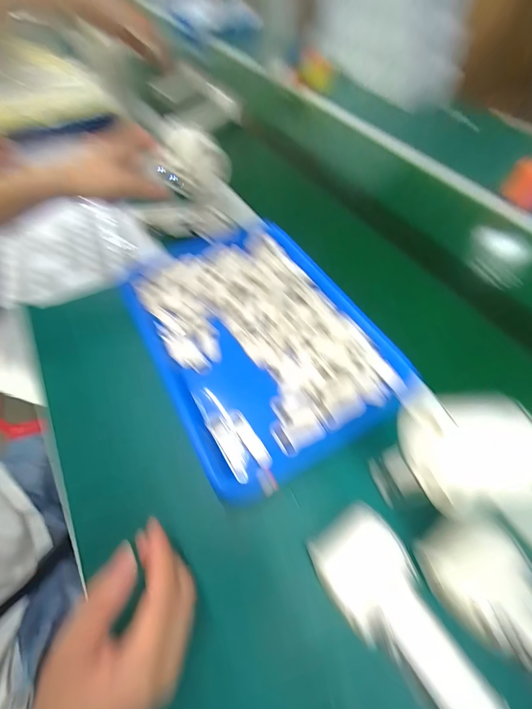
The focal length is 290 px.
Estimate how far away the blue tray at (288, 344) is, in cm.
37.1
